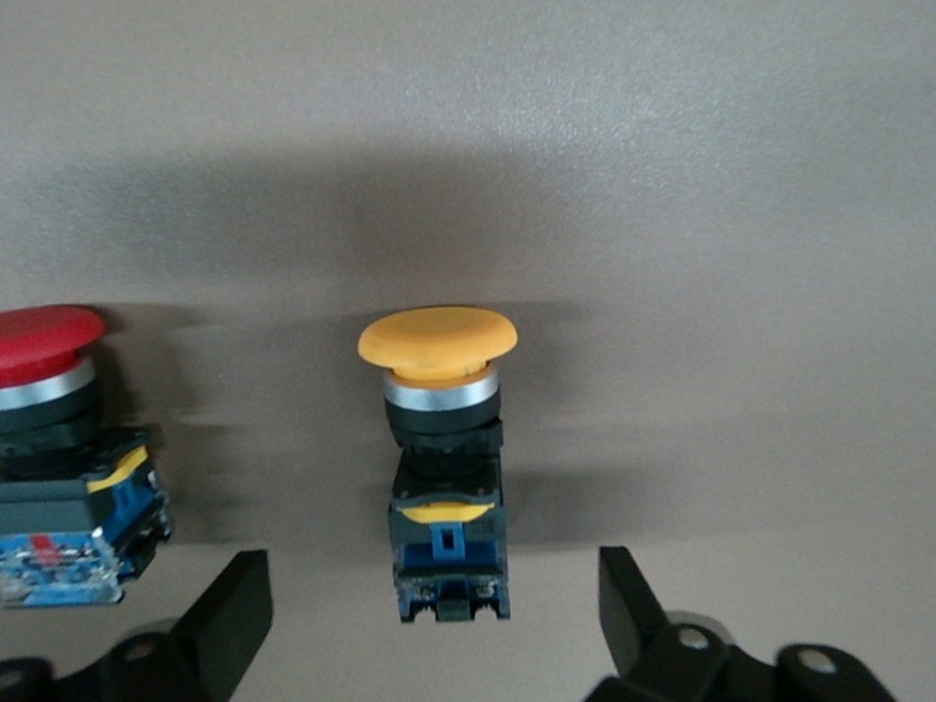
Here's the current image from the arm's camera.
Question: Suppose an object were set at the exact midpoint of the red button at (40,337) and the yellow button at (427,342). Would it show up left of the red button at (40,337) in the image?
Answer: no

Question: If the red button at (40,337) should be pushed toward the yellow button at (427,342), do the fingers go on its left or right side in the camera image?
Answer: left

